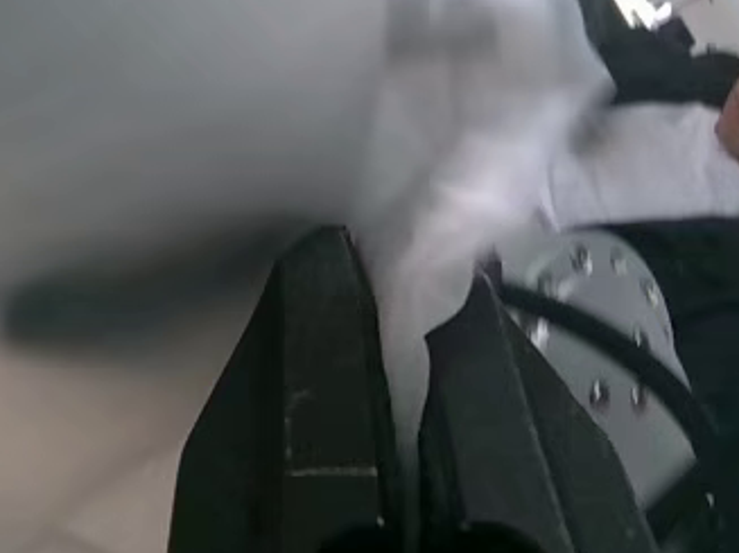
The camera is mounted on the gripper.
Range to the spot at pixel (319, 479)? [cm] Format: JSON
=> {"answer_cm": 6.2}
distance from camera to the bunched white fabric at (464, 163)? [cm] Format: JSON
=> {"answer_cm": 8.3}
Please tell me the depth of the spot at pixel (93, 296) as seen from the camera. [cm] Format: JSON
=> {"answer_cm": 8.6}
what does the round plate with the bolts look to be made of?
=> Grey metal, by the look of it
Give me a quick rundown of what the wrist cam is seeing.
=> Two dark gripper fingers point up from the bottom of the frame with bunched white material between them. On the right there's a round grey metal plate with bolts, a black cable and part of someone's hand or skin at the edge. Much of the upper left is motion-blurred, with a pale floor or surface at lower left.
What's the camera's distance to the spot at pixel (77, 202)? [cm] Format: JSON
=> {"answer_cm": 7.7}
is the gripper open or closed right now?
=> Nearly closed, pinching white material
